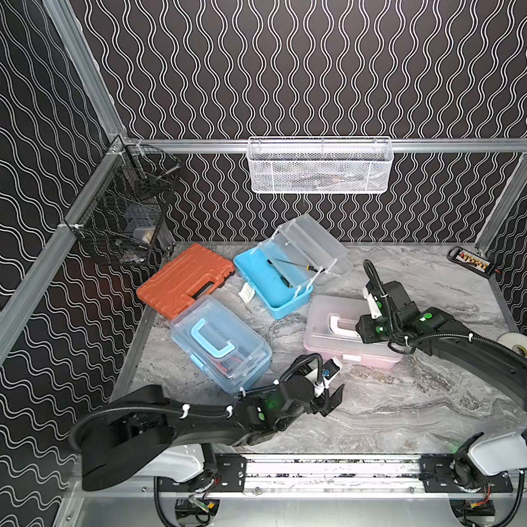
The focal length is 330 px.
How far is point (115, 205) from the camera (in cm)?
94.8
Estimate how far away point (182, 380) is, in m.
0.907
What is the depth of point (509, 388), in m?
0.485
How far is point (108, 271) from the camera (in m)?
0.904
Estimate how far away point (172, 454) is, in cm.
55.7
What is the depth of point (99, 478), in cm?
41.4
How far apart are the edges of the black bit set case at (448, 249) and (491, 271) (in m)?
0.157
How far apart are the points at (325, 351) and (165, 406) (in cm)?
47.1
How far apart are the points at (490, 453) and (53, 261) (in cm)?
92.0
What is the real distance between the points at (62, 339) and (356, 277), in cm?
83.0
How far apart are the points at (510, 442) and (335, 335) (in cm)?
42.4
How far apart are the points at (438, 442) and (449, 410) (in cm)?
8.8
